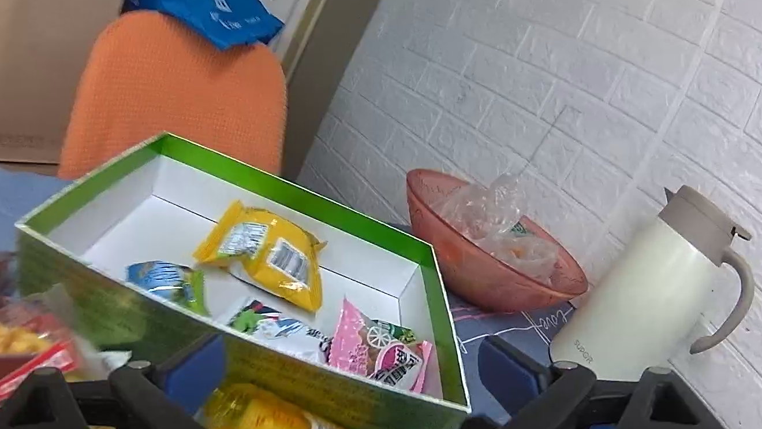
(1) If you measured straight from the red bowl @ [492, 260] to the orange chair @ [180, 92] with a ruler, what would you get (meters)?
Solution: Somewhere around 0.495m.
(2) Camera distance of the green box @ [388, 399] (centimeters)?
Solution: The depth is 21.0cm.
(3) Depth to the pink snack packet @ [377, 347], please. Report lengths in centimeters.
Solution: That's 25.2cm.
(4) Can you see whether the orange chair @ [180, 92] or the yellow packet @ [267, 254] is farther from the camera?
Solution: Looks like the orange chair.
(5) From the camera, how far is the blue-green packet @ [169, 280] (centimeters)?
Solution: Around 26.1cm.
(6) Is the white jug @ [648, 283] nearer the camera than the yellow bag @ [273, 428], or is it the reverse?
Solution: That's the yellow bag.
